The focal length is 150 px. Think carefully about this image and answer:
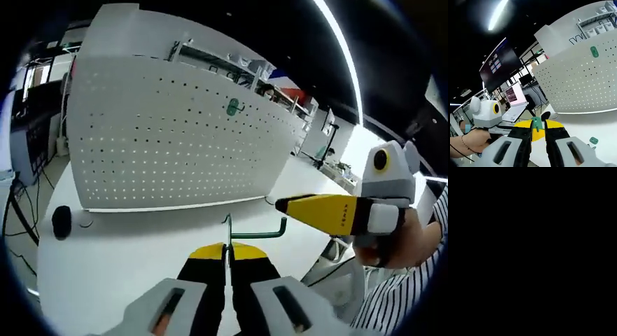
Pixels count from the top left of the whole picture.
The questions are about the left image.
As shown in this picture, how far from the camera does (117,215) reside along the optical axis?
1.015 feet

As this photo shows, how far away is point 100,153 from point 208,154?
0.869 ft

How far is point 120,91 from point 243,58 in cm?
276.6

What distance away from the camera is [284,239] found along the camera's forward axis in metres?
0.444

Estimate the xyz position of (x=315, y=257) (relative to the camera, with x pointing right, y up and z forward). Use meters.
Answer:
(0.318, -0.297, 0.391)

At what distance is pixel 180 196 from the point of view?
408 mm

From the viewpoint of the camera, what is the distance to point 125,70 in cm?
17.3

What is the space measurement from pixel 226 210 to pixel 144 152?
324 mm

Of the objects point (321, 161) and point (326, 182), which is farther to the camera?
point (321, 161)

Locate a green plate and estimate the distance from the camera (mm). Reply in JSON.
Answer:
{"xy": [232, 107], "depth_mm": 333}

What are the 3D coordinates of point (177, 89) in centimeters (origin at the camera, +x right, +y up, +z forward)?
(-9.4, 16.6, 24.9)

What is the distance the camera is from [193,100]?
27.9cm

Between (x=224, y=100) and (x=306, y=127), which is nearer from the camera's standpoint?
(x=224, y=100)

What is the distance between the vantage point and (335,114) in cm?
404.4

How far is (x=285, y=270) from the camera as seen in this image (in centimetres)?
32.7

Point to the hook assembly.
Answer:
(256, 235)

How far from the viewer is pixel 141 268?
0.743ft

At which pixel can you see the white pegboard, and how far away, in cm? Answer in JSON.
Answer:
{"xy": [175, 147], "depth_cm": 31.9}

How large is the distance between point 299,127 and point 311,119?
461.5 centimetres

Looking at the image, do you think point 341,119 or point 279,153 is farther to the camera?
point 341,119
